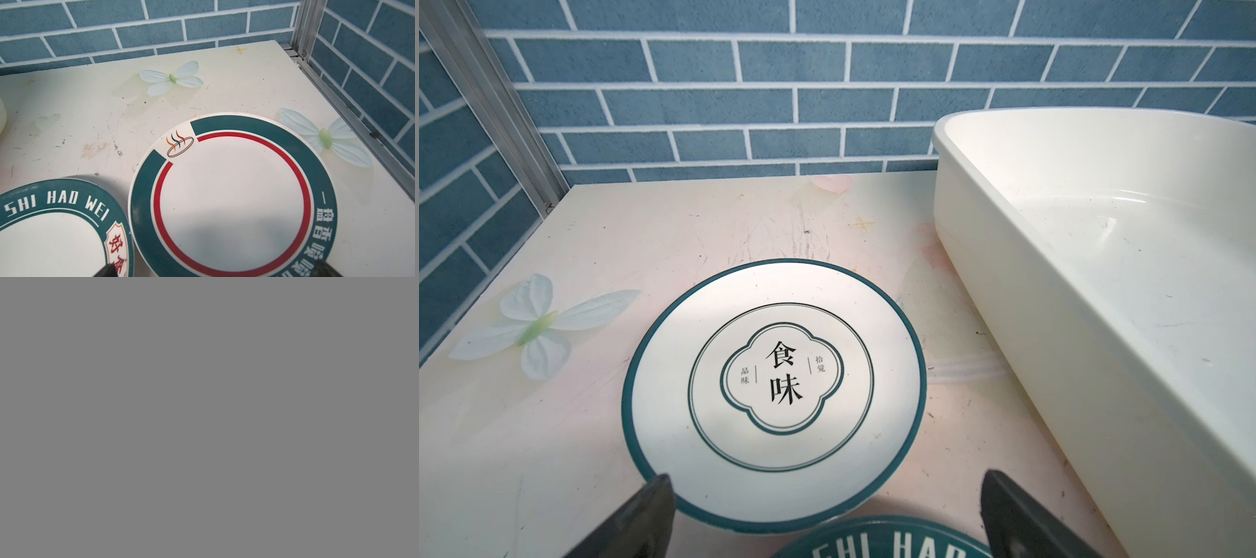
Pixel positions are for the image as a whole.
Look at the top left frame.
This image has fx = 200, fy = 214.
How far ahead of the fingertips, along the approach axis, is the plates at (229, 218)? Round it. 7 centimetres
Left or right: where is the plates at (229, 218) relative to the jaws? right
